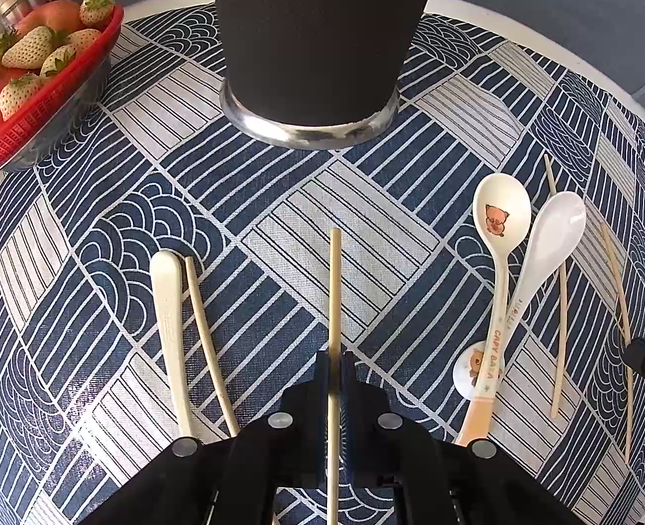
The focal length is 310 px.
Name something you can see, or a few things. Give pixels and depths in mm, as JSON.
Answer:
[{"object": "black holder cup", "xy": [318, 42], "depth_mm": 104}, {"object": "white spoon", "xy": [551, 241], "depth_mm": 148}, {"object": "blue patterned tablecloth", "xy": [382, 221], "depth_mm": 156}, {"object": "bamboo chopstick", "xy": [334, 290], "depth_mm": 132}, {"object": "cream spoon handle", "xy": [169, 320], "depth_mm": 130}, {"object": "pig-print spoon", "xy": [499, 241], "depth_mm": 154}]

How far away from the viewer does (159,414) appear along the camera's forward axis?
0.392 feet

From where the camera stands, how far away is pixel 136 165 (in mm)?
155

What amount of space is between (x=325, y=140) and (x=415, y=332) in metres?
0.114

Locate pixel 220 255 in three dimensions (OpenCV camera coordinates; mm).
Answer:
(-50, -4, 144)

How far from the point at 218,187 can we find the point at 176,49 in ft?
0.530

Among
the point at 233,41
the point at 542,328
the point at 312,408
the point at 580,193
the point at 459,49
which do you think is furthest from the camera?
the point at 459,49

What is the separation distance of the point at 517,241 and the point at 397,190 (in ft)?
0.253

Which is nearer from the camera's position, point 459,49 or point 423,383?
point 423,383

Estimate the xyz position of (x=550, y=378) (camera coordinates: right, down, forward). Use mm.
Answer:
(140, 68, 139)

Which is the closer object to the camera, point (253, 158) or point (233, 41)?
point (233, 41)

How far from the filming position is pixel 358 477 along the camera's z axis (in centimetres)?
6.0

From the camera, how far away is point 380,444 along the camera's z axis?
6.8cm

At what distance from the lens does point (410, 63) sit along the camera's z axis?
0.198m

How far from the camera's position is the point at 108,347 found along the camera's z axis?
0.413 ft

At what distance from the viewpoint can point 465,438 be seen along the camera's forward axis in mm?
120

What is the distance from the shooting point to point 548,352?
0.143 m
